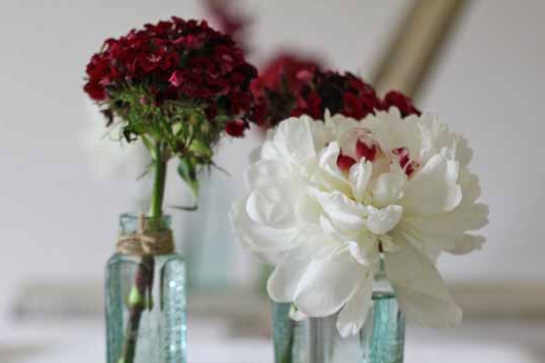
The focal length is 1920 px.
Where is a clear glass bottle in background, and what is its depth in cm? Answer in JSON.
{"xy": [147, 318], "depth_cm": 107.6}
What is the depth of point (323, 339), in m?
1.055
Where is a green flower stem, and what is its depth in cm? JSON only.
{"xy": [140, 284], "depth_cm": 107.3}
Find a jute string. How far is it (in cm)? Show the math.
Position in the image: (145, 242)
Endpoints: (116, 244), (172, 240)
Size in pixels = √((172 − 116)² + (244 − 240)²) = 56 px
Real size ≈ 3.1 cm
Distance from the camera = focal length × real size / size in pixels = 1920 × 3.1 / 56 = 106.3 cm
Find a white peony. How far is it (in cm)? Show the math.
Position in the image: (362, 212)
Endpoints: (231, 214), (487, 212)
Size in pixels = √((487 − 231)² + (214 − 212)²) = 256 px
Real size ≈ 13.3 cm
Distance from the camera = focal length × real size / size in pixels = 1920 × 13.3 / 256 = 99.8 cm
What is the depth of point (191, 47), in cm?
101.6
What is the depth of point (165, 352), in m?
1.081
